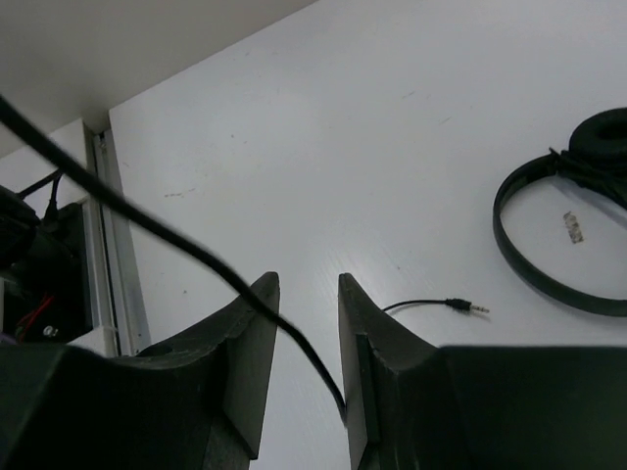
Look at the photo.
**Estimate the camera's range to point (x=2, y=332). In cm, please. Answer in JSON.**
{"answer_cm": 42.2}

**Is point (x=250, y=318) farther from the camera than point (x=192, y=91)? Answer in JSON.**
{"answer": false}

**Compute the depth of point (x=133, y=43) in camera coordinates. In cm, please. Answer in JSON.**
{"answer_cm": 56.0}

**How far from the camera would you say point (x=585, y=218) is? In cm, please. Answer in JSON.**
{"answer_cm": 32.5}

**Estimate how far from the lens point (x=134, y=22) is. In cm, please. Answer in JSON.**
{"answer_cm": 54.2}

